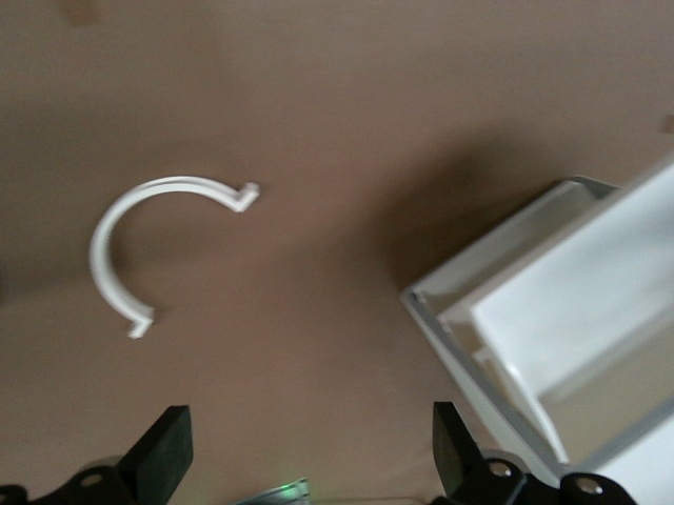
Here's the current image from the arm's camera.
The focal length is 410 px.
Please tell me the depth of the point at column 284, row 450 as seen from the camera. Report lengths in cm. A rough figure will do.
59 centimeters
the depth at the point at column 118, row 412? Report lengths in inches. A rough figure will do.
19 inches
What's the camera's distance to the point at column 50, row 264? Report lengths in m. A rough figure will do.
0.38 meters
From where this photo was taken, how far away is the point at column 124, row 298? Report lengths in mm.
403 millimeters
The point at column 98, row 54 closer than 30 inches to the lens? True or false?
True
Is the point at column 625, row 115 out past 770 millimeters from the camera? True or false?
False
